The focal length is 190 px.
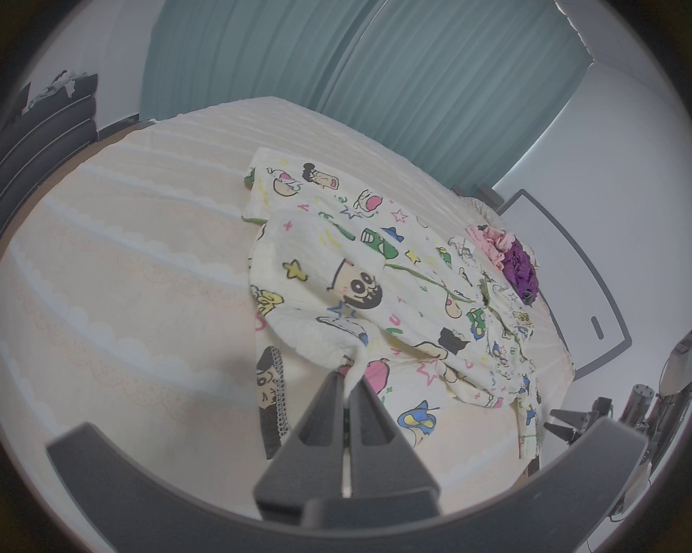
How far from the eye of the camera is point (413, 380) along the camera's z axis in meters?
0.130

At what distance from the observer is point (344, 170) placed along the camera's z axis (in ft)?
1.237

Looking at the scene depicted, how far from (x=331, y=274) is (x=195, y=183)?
7.90 inches

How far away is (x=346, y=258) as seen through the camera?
0.138 metres

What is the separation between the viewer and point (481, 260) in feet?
1.628

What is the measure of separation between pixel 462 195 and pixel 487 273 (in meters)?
1.488

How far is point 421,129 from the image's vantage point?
1.145 m

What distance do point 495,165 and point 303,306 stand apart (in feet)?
7.305

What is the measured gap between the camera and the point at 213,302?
0.112 m

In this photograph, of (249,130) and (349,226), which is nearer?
(349,226)

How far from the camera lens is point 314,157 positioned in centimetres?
35.3

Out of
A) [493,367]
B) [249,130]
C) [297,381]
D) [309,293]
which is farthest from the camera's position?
[249,130]

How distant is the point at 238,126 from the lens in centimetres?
31.3

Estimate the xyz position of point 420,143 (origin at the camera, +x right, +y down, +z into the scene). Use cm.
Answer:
(59.7, -106.9, 123.7)

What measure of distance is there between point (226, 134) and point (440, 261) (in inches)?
18.18

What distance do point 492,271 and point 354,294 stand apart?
23.43 inches

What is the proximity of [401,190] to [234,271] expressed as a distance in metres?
0.499

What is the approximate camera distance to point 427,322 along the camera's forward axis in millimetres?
167

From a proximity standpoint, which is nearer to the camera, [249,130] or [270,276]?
[270,276]

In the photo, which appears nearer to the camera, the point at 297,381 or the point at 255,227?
the point at 297,381

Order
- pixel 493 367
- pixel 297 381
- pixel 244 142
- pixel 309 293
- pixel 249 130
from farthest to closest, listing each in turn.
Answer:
pixel 249 130 > pixel 244 142 > pixel 493 367 > pixel 309 293 > pixel 297 381

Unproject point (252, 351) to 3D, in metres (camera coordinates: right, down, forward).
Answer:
(-0.060, 0.049, 0.109)

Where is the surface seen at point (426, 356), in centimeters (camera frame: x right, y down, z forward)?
(6.8, 6.8, 14.4)
